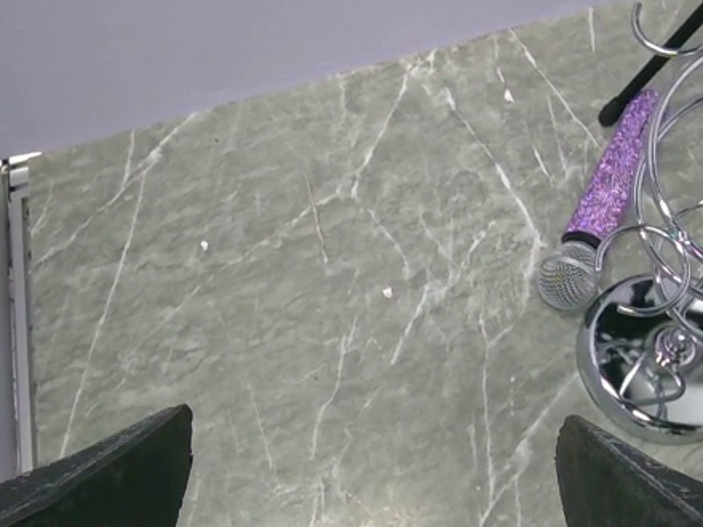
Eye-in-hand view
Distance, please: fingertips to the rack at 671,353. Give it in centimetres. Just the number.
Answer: 41.9
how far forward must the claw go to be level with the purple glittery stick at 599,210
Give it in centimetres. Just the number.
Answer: 35.2
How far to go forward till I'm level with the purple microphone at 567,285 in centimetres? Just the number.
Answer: 28.7
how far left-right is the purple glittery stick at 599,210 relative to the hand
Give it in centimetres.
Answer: right: 17.4
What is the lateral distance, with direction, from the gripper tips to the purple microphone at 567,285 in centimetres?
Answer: right: 14.2
